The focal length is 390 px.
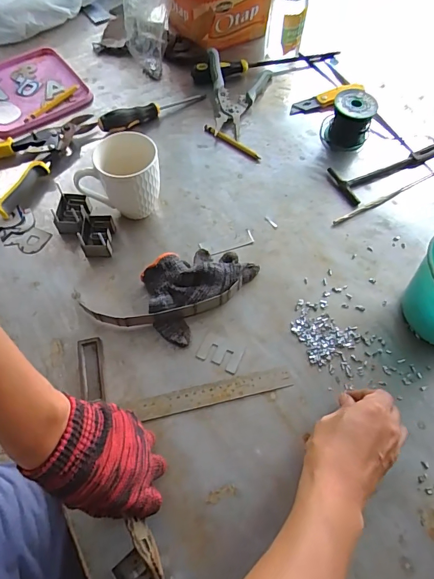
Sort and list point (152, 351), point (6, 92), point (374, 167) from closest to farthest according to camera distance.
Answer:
1. point (152, 351)
2. point (374, 167)
3. point (6, 92)

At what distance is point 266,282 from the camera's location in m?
0.55

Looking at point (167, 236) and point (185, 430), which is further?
point (167, 236)

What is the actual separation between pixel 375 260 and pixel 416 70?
3.355ft

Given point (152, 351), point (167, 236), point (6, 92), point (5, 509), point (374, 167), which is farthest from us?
point (6, 92)

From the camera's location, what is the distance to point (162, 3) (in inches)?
28.98

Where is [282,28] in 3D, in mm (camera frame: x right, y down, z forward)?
(127, -506, 757)

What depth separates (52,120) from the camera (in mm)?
683

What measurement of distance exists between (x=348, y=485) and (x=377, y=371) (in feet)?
0.62

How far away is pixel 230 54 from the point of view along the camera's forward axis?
32.62 inches

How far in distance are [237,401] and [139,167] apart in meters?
0.32

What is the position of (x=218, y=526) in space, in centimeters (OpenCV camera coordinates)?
(0.2, 24.6, 40.6)

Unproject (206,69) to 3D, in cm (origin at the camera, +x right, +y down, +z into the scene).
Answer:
(-2.0, -41.4, 73.5)

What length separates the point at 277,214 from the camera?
605 mm

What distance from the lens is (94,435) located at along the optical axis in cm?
35.8

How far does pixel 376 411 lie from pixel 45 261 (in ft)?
1.53

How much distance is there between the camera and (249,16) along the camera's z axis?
2.532 ft

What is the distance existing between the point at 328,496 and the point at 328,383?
180 mm

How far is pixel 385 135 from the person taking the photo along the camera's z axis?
680 millimetres

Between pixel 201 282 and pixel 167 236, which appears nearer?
pixel 201 282

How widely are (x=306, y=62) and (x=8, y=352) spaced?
781 millimetres

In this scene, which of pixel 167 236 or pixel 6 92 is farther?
pixel 6 92

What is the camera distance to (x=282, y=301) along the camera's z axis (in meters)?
0.53
